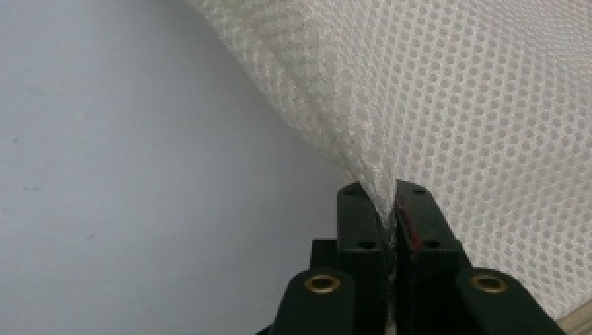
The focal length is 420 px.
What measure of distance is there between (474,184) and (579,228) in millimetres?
50

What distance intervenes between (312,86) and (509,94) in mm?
106

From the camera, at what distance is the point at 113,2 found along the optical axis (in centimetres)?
22.9

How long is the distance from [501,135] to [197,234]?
0.13 m

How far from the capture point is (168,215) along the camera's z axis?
0.17 meters

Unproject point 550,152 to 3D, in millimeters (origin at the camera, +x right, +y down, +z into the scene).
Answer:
(110, -7, 173)

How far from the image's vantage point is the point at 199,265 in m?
0.16

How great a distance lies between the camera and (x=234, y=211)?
17.2cm

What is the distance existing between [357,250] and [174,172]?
0.12 m

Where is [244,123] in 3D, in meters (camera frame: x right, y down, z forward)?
(-0.023, -0.019, 0.194)

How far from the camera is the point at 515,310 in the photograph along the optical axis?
63mm

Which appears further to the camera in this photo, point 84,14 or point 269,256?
point 84,14

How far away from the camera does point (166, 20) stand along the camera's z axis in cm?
22.4

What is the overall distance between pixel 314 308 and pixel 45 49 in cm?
20.4

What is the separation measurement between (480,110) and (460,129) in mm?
14

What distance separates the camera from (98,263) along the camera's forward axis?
6.32 inches

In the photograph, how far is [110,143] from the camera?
187mm

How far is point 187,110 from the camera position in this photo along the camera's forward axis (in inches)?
7.77

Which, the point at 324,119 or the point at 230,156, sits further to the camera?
the point at 230,156

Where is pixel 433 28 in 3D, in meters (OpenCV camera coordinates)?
(0.064, -0.064, 0.194)

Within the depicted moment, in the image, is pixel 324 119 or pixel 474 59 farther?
pixel 474 59
